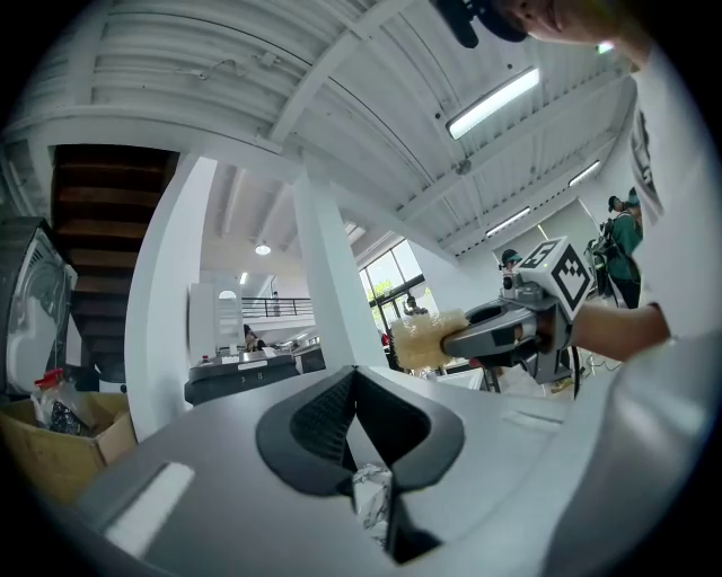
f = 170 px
From the lens, the spot at (370, 163) is about 1.59 metres away.
From the lens, the scrubber at pixel (426, 339) is about 0.18 metres away.
From the lens, the spot at (297, 213) is about 1.15 metres away.
